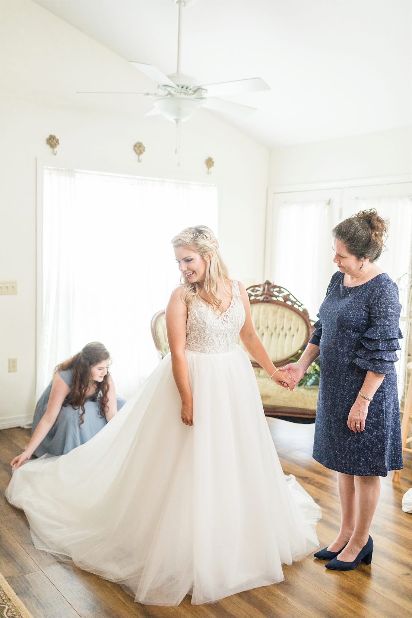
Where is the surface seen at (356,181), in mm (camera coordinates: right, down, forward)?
(1467, -1246, 5000)

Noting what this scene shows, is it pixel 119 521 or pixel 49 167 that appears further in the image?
pixel 49 167

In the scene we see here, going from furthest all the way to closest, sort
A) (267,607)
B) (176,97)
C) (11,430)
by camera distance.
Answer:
1. (11,430)
2. (176,97)
3. (267,607)

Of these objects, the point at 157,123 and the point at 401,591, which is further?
the point at 157,123

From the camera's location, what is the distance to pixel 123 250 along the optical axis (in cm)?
500

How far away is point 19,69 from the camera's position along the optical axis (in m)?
4.13

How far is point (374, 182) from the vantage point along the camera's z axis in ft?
15.8

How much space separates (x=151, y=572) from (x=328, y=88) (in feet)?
12.7

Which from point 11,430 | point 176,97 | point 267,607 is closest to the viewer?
point 267,607

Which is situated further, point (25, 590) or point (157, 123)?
point (157, 123)

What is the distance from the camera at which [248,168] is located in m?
5.79

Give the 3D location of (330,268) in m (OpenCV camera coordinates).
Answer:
(1.30, -0.42, 5.34)

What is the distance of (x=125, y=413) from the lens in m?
2.78

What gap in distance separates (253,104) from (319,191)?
3.75 ft

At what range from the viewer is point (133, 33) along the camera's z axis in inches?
166

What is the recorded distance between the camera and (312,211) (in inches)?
215

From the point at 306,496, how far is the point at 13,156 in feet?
11.3

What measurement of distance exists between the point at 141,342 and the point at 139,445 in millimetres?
2757

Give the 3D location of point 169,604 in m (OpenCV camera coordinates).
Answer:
(-0.15, 1.24, 2.15)

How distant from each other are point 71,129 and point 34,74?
51 cm

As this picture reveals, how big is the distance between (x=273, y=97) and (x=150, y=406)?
3397 mm

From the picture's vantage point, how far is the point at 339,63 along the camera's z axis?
391 centimetres

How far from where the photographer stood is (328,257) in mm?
5367
